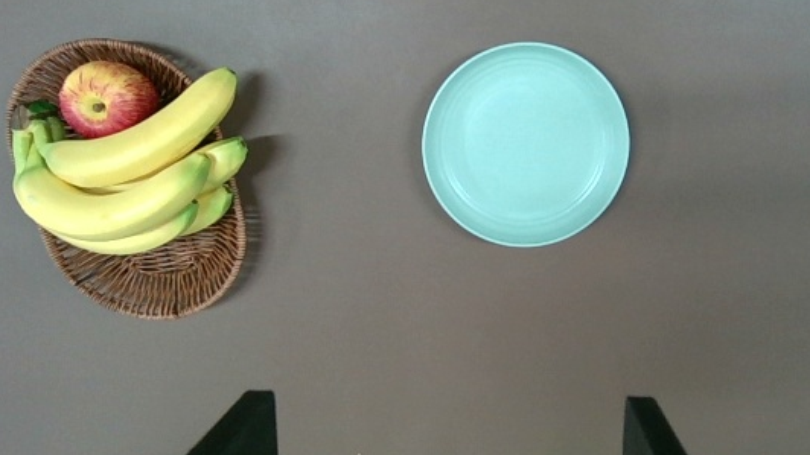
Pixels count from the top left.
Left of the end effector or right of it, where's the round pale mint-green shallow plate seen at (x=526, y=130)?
right
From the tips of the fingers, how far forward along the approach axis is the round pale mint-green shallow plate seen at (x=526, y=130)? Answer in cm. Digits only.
43.1
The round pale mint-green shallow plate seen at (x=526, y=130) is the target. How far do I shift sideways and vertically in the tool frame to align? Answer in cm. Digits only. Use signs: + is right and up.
4.6, 10.0
